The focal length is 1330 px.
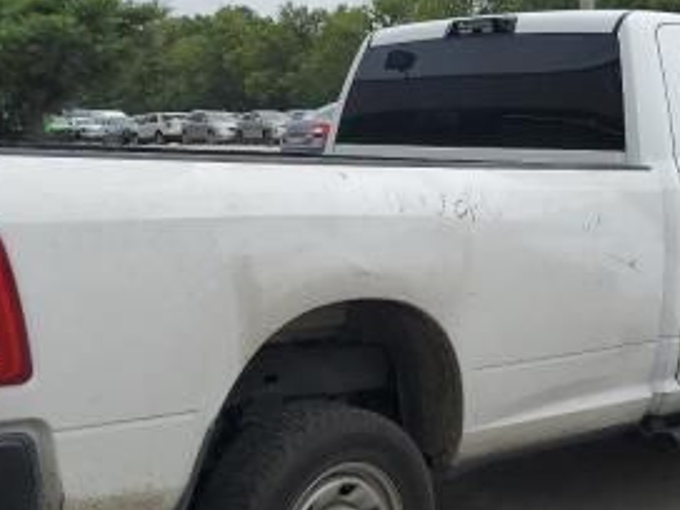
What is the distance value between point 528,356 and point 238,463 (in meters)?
1.13

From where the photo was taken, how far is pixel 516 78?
5222 mm

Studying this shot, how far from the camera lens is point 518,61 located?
523 cm

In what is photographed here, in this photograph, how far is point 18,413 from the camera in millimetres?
3114

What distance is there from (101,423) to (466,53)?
278 centimetres

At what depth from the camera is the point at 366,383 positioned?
4.13 meters

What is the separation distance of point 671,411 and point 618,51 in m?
1.32

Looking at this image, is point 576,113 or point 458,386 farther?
point 576,113

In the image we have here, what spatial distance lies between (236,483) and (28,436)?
639 millimetres

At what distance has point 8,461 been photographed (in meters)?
3.09

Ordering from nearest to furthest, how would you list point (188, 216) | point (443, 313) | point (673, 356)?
point (188, 216), point (443, 313), point (673, 356)

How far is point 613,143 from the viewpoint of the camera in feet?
15.8

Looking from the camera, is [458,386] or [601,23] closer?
[458,386]

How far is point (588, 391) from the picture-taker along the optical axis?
14.7 ft

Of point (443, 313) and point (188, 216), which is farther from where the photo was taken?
point (443, 313)

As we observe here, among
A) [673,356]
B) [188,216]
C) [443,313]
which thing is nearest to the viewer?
[188,216]

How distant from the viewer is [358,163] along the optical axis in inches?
152

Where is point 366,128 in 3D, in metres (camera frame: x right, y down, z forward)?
(0.12, -0.55, 5.86)

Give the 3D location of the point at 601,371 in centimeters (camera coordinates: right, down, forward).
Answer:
(89, 40, 449)

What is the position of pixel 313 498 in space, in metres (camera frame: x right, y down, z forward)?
(-0.07, 0.68, 3.69)

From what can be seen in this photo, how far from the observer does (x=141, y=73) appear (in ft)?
110

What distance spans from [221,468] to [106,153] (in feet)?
2.98

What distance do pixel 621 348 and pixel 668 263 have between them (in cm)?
36
